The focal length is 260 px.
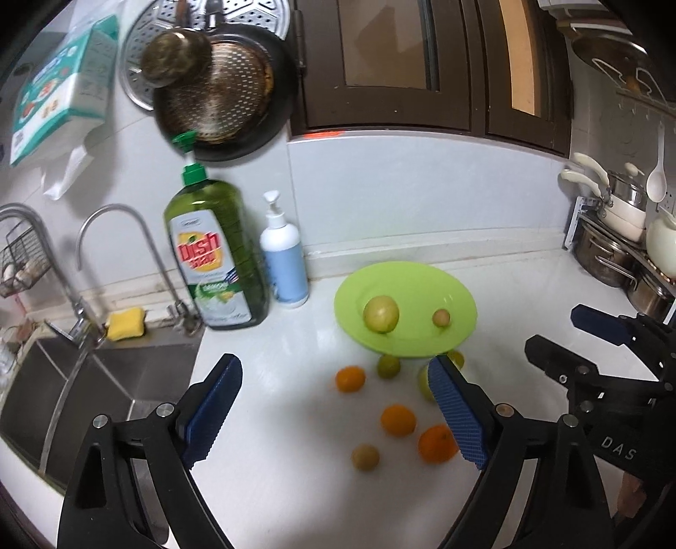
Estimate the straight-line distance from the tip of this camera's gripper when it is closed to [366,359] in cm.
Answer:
21.0

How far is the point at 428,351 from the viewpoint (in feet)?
0.99

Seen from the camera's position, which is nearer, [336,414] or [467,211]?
[336,414]

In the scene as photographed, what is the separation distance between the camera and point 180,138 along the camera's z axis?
235 millimetres

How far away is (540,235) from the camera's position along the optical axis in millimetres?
496

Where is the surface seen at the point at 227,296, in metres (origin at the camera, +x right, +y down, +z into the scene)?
(-0.150, 0.014, 0.341)

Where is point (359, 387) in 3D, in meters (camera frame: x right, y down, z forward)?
(0.028, 0.114, 0.280)

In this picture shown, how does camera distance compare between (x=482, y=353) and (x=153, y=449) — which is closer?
(x=153, y=449)

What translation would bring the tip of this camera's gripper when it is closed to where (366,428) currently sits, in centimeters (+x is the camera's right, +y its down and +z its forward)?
(3.5, 11.8, 11.8)

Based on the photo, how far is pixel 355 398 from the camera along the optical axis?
0.28 m

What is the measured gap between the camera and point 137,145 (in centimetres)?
29.0

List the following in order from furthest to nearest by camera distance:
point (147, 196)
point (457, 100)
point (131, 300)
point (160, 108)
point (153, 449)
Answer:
point (131, 300) > point (457, 100) > point (147, 196) > point (160, 108) > point (153, 449)

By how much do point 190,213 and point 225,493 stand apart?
1.035ft

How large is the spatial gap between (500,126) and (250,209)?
0.55 meters

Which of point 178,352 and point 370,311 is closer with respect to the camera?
point 370,311

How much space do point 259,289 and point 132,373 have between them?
1.246 ft

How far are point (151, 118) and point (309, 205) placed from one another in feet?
1.05

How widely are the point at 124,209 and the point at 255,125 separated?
29.5cm

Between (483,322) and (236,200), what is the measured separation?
397mm

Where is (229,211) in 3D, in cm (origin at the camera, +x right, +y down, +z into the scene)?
(-12.8, -9.2, 28.9)

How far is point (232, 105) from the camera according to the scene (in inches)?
10.39

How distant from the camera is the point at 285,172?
375mm

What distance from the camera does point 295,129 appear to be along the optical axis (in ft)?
1.28

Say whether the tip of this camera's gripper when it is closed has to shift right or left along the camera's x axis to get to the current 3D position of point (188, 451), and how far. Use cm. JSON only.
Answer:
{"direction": "left", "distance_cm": 4.4}

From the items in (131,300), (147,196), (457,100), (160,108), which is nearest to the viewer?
(160,108)

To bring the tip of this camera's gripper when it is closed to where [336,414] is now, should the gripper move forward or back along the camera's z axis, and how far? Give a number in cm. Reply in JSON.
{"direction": "forward", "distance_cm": 13.6}

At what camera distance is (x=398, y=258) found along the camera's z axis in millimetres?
481
